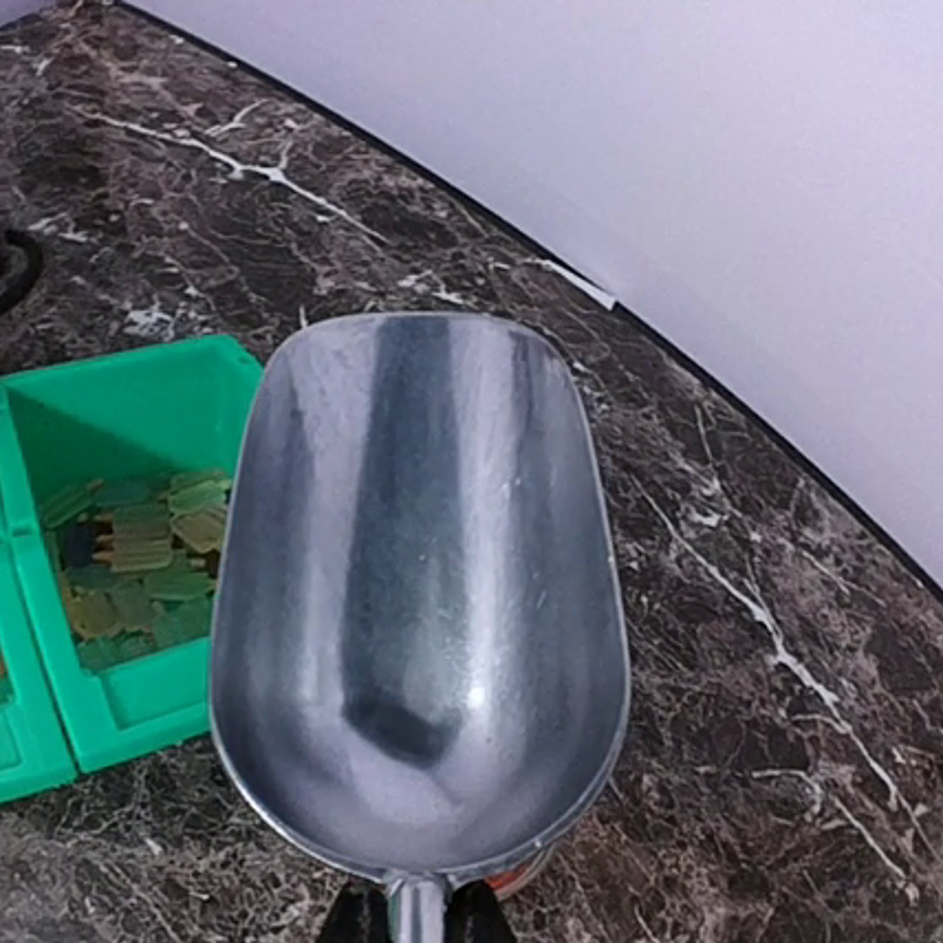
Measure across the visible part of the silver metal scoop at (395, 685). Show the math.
Physical size ≈ 5.7 cm
Edges: (212, 685), (629, 685)
Size in the image = 629 - 212 = 417 px
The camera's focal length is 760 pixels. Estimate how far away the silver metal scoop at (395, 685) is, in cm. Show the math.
Distance = focal length × physical size / size in the image = 760 × 5.7 / 417 = 10.4 cm
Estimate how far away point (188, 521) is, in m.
0.34
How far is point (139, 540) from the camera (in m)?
0.33
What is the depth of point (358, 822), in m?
0.09
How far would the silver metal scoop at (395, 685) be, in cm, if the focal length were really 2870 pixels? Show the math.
Distance = focal length × physical size / size in the image = 2870 × 5.7 / 417 = 39.2 cm
